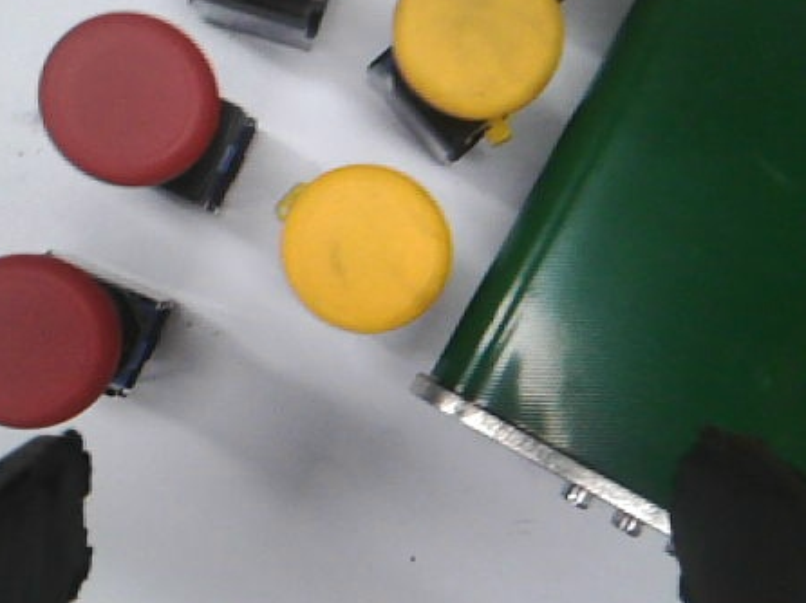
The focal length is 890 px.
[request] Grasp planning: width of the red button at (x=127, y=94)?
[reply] 0.038 m wide.
